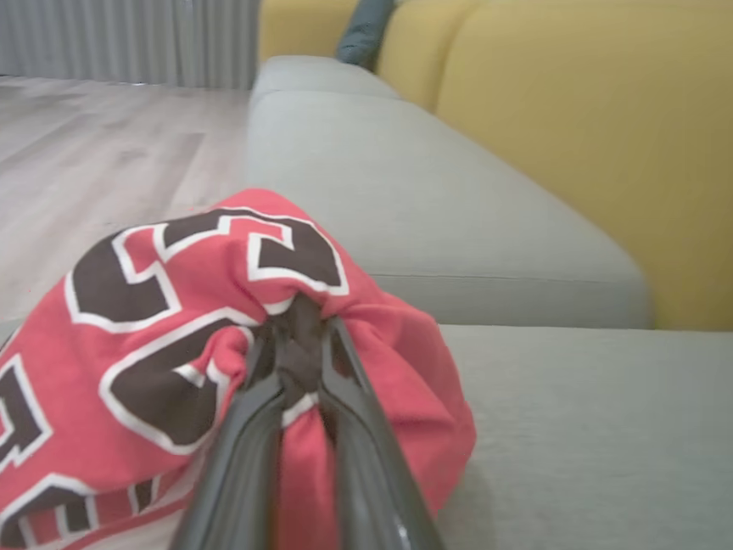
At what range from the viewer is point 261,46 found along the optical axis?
7.851 feet

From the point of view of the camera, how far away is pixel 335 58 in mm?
2202

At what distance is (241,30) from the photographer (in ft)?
10.013

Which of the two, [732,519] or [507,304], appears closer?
[732,519]

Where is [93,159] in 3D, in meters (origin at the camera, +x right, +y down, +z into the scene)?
(-1.108, -0.479, 1.550)

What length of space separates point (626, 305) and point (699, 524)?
15.77 inches

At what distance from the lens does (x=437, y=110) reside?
1447mm

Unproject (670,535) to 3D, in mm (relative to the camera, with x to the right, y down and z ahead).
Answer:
(148, 127, 214)

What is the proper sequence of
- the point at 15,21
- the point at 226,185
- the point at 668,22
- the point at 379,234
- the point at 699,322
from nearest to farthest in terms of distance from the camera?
the point at 379,234, the point at 699,322, the point at 668,22, the point at 226,185, the point at 15,21

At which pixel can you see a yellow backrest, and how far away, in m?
(649, 137), 0.668 m

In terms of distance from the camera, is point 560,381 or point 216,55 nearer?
point 560,381

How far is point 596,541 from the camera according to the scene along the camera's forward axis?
20.5 centimetres

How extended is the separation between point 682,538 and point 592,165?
0.674 metres

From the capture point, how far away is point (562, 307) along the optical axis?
54.3 centimetres

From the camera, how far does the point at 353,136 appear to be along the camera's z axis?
0.858 meters

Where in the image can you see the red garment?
(142,322)

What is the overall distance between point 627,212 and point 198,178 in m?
1.366

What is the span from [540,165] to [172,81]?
3171mm

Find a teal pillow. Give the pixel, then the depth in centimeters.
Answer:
[366, 17], 206.4 centimeters

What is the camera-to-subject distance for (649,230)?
655 mm
